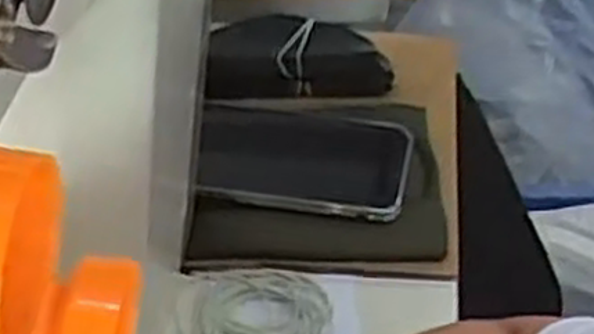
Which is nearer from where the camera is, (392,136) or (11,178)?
(11,178)

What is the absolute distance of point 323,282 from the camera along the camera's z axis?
1.973ft

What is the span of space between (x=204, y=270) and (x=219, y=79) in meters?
0.151

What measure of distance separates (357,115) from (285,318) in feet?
0.509

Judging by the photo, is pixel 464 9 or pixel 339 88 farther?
pixel 464 9

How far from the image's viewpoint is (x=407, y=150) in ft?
2.215

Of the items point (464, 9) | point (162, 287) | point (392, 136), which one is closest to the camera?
point (162, 287)

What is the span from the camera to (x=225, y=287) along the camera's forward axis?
1.973 feet

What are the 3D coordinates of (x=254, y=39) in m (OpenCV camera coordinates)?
(-0.028, -0.083, 0.717)

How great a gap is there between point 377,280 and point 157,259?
4.84 inches

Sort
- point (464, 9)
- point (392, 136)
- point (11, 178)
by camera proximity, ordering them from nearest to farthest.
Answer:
point (11, 178), point (392, 136), point (464, 9)

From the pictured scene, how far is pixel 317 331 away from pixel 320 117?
156 millimetres

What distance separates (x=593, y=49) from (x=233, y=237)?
0.425m

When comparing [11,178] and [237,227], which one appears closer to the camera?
[11,178]

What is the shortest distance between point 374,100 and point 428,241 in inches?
5.15

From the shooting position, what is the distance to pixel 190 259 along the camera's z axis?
61.5 centimetres

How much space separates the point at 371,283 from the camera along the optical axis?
1.979ft

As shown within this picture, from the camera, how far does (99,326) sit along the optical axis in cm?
13.6

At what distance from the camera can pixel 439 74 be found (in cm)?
78.3

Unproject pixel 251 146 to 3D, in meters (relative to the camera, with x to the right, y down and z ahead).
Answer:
(-0.028, -0.013, 0.680)

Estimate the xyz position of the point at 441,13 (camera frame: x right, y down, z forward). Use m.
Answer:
(0.128, -0.136, 0.958)

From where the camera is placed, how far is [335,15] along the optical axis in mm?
971

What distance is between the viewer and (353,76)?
0.712 meters
